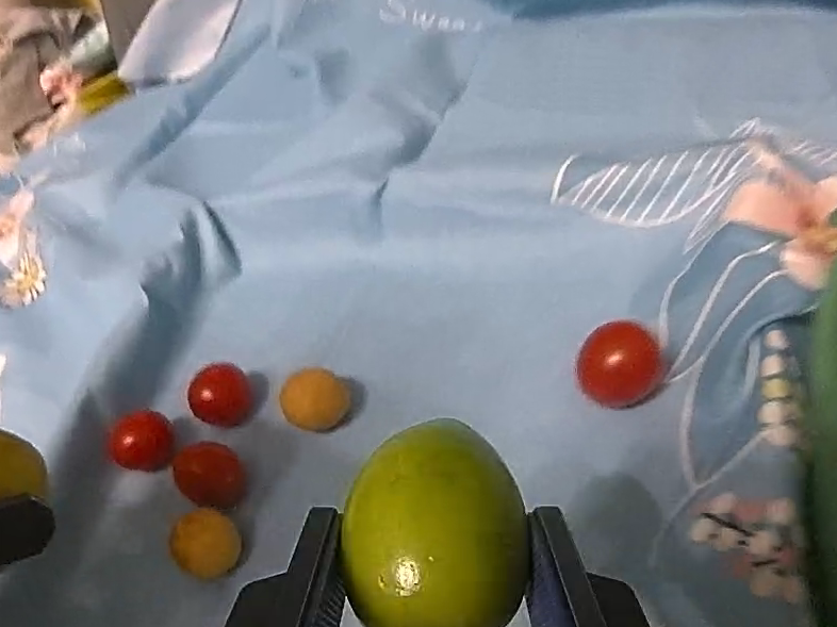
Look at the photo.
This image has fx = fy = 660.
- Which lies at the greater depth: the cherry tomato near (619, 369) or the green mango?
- the cherry tomato
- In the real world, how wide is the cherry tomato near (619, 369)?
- 1.2 in
